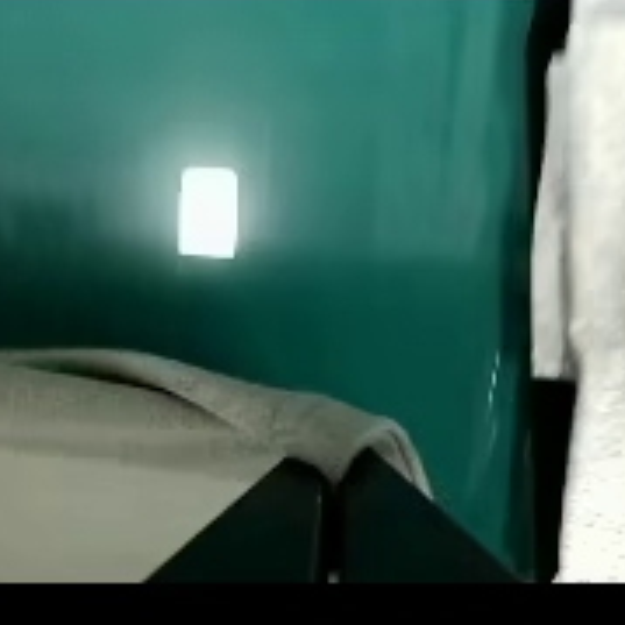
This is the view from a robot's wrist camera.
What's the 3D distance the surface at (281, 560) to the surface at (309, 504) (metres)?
0.021 m.
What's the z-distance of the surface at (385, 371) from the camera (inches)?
17.7 in.
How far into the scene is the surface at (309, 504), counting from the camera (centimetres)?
12.9 cm.
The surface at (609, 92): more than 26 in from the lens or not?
No.
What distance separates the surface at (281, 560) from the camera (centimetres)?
10.8 cm.
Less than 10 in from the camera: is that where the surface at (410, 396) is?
No.
